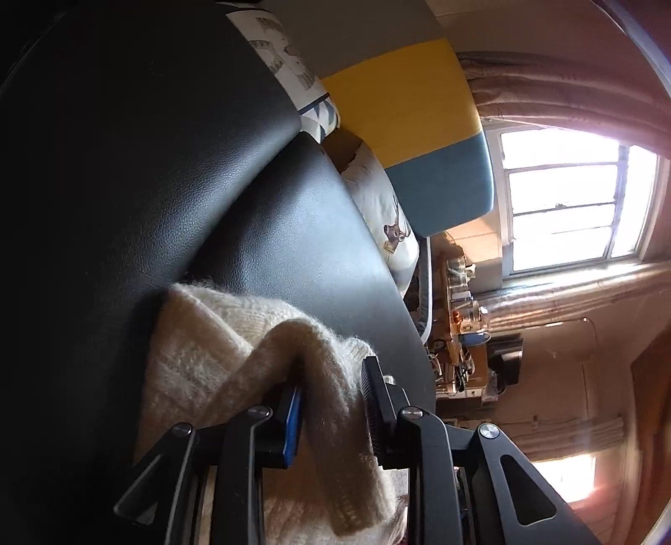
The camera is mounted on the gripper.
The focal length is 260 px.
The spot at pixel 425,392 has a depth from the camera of 0.680 meters.
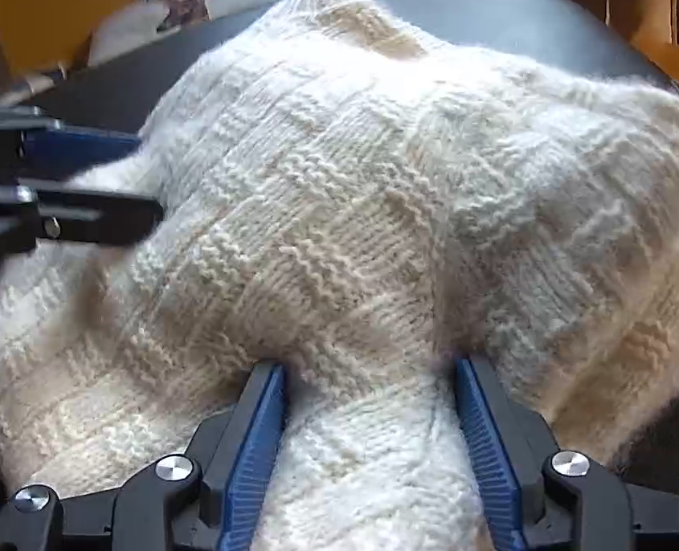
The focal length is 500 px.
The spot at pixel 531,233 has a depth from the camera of 0.113 meters.
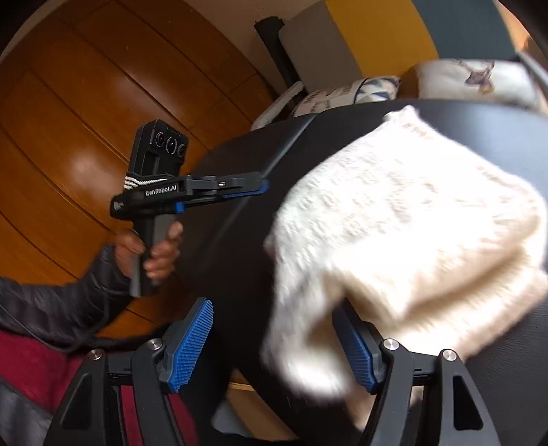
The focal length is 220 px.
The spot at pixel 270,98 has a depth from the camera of 1.555 meters.
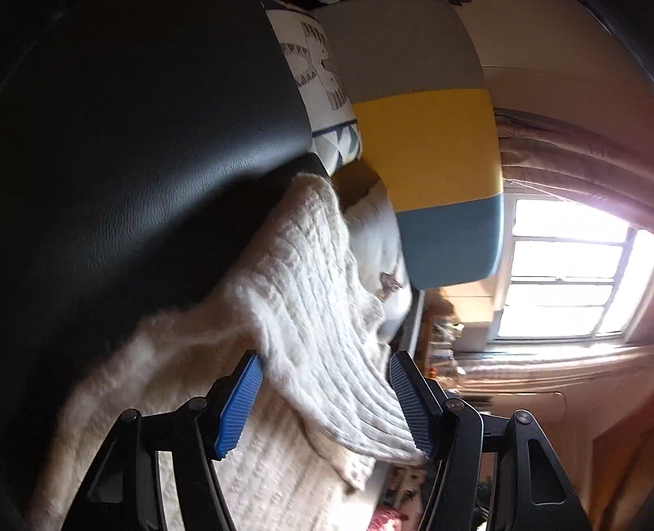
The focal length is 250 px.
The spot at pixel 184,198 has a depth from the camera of 0.125 meters.
